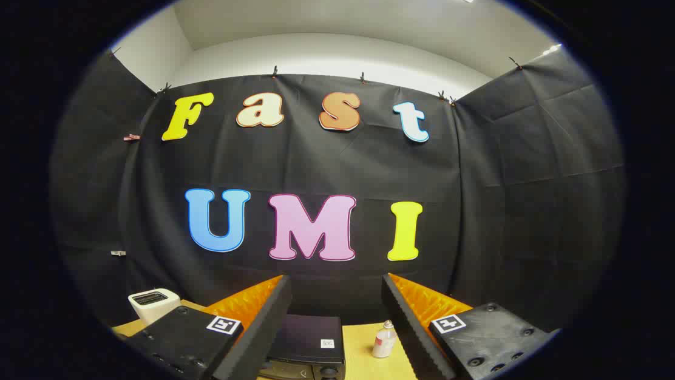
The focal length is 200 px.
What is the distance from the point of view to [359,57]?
3.484 ft

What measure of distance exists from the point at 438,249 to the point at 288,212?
73.9cm

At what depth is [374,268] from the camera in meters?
0.794

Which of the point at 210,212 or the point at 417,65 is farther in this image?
the point at 417,65

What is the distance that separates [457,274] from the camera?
0.826 m

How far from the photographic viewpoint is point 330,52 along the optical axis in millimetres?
1044

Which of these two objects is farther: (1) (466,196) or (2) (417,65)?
(2) (417,65)

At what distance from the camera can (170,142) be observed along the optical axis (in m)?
0.784

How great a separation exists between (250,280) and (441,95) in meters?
1.645

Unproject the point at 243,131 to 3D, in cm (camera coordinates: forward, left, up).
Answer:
(84.4, 44.9, 32.6)

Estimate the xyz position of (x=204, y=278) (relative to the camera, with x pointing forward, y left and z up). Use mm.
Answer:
(691, 625, -471)

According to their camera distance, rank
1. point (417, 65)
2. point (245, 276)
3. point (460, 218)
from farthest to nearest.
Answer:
point (417, 65) > point (460, 218) > point (245, 276)

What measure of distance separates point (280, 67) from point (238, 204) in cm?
97.2

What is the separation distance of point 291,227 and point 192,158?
648mm

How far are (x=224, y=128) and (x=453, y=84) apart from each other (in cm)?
163.3

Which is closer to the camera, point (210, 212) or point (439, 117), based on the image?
point (210, 212)

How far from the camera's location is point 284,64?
981 millimetres

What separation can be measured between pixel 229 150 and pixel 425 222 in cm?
99.9

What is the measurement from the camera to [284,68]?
971mm

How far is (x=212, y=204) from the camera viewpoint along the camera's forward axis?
30.21 inches

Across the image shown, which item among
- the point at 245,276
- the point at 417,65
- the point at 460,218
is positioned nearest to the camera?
the point at 245,276

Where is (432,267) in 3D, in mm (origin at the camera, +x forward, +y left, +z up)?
(827, -467, -431)

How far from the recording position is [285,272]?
0.751m
